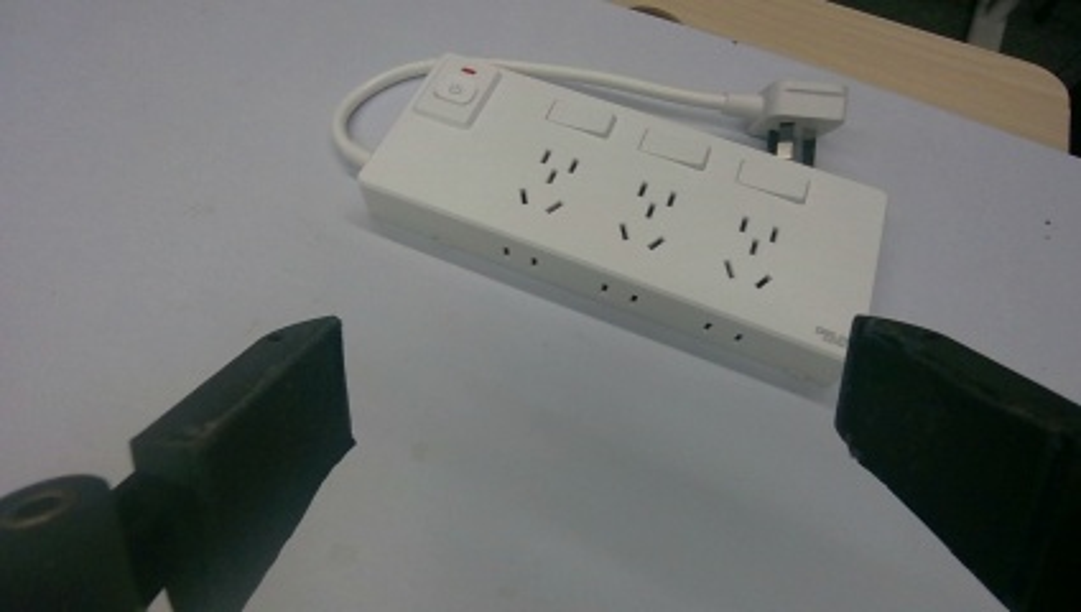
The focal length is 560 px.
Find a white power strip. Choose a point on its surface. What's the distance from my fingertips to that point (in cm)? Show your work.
Where the fingertips would meet: pixel (583, 337), depth ≈ 11.2 cm
White power strip: pixel (625, 223), depth ≈ 22.7 cm
Ahead = object depth − fingertip depth = 22.7 − 11.2 = 11.5 cm
Right of the fingertips ≈ 2.6 cm
Down from the fingertips ≈ -4.0 cm
Total distance = √(ahead² + right² + down²) = √(11.5² + 2.6² + (-4.0)²) = 12.5 cm
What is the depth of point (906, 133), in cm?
28.4
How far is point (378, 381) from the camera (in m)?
0.220
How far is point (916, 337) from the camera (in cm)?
8.2
